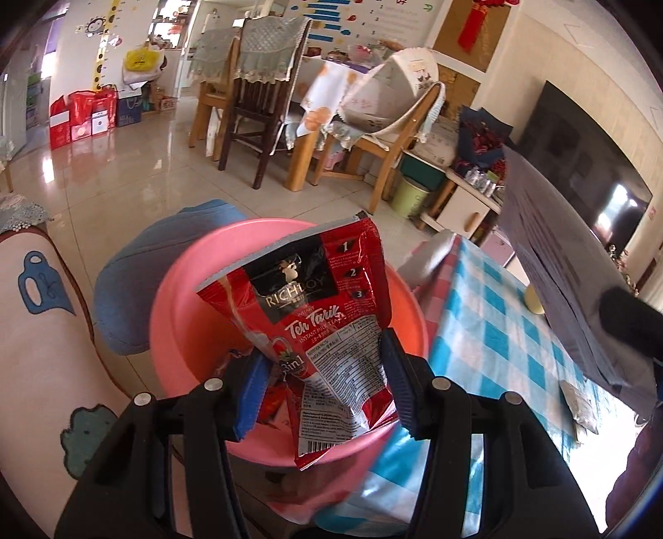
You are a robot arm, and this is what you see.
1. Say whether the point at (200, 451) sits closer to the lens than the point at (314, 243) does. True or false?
true
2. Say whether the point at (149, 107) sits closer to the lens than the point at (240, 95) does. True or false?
false
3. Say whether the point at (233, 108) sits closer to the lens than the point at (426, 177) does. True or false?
true
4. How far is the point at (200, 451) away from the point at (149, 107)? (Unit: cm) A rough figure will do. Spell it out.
three hundred thirty-five centimetres
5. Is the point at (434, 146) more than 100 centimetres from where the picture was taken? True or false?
true
